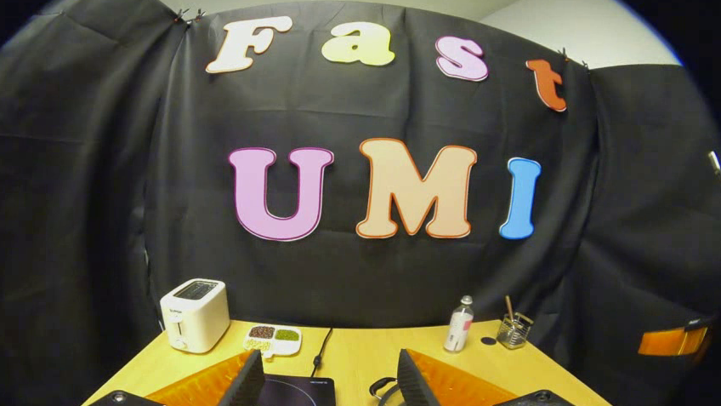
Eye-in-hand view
The camera's distance to pixel (291, 51) comes out to 0.72 m.
The actual distance between pixel (314, 183) and the table located at (366, 350) is close to 0.51 m.
Of the table located at (366, 350) and pixel (447, 89), the more remote from the camera is pixel (447, 89).
In camera coordinates, pixel (395, 166) has a depth of 0.71 m.
A straight line from pixel (291, 51) to pixel (187, 194) would be 0.59 m long.
Pixel (525, 374) lies at roughly 0.46 m from the camera.
